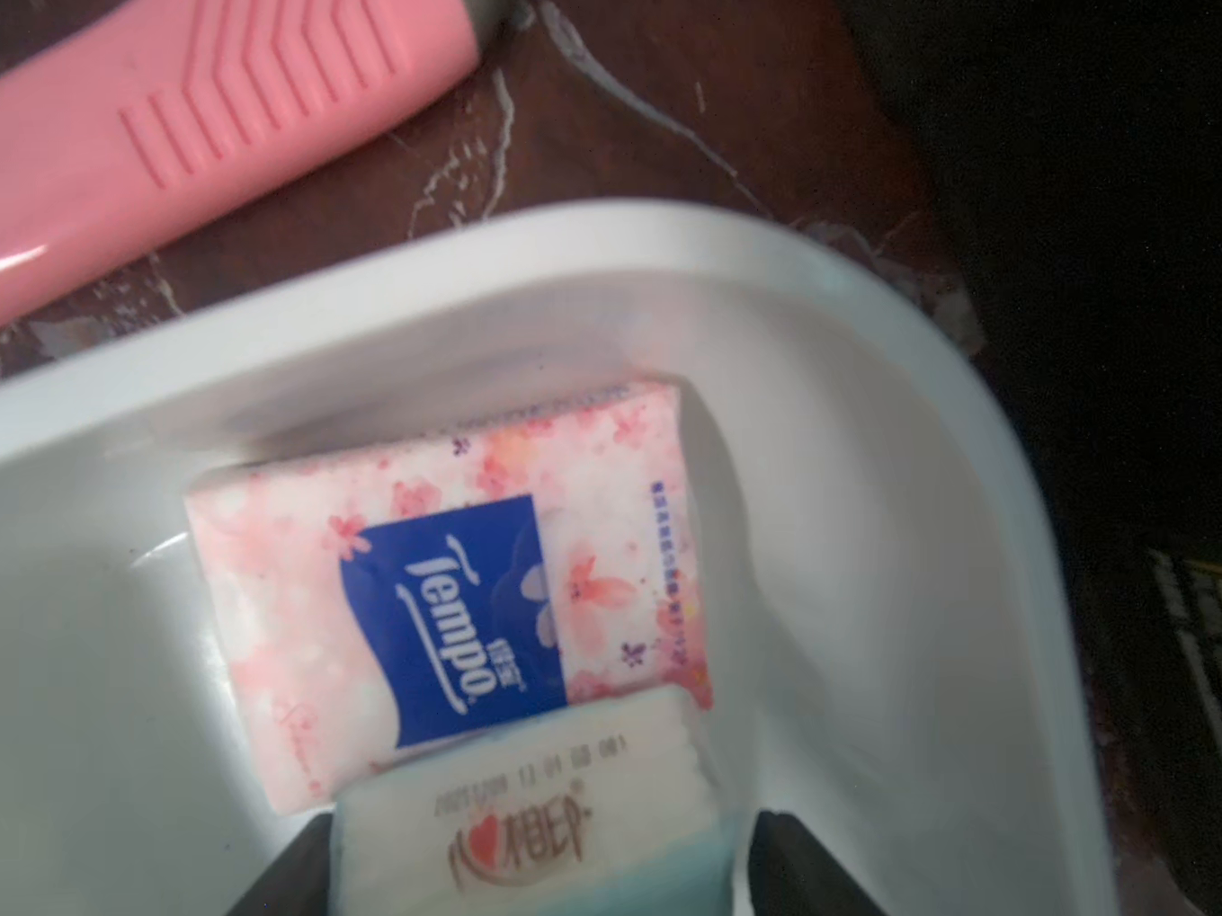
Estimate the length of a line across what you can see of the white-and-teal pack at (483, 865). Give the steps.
Real span ≈ 5.4 cm
Opposite edges: (331, 865), (733, 865)
Apparent span = 733 - 331 = 402 px
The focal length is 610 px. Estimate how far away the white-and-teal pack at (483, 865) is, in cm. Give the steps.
Distance from the camera = focal length * real span / apparent span = 610 * 5.4 / 402 = 8.2 cm
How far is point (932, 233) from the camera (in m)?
0.125
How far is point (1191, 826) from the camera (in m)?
0.137
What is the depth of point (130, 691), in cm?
11.5
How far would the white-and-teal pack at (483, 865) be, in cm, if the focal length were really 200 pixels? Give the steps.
Distance from the camera = focal length * real span / apparent span = 200 * 5.4 / 402 = 2.7 cm
